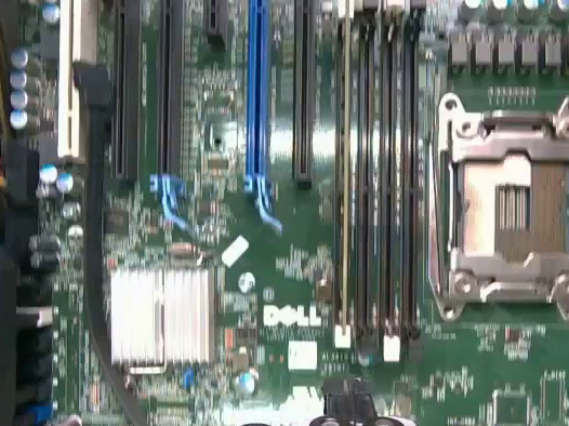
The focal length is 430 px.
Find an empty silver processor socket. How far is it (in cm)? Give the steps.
Pixel: (514, 211)
Endpoints: (515, 111), (515, 301)
Apparent span = 301 - 111 = 190 px
Real span ≈ 8.5 cm
Depth = focal length · real span / apparent span = 430 · 8.5 / 190 = 19.2 cm
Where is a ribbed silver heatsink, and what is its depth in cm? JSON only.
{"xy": [161, 314], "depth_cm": 19.0}
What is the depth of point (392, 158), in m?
0.193
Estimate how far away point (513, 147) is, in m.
0.189
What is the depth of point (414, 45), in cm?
19.0
